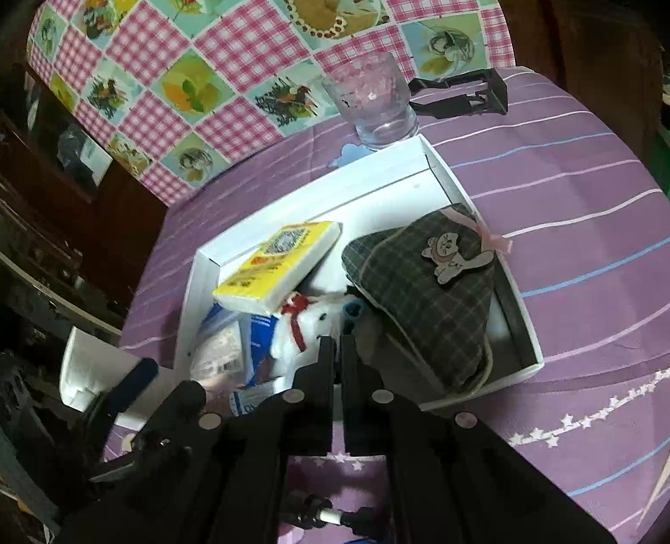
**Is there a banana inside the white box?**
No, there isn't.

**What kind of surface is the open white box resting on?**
It is resting on a table covered with a purple cloth that has white and blue stripes.

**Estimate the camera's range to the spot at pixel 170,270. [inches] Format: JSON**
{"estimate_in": 16.0}

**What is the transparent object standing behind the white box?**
It is an empty drinking glass.

